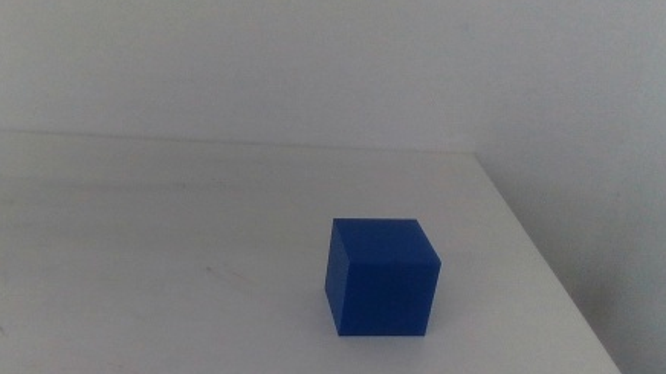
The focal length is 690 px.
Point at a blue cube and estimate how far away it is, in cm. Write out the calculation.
Location: (381, 277)
Edges: (383, 219), (383, 335)
Apparent size = 335 - 219 = 116 px
Real size ≈ 6.9 cm
Depth = focal length · real size / apparent size = 690 · 6.9 / 116 = 41.0 cm
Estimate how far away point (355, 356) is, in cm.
39.5
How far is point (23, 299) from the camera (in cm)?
41.2
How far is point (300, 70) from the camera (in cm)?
62.3
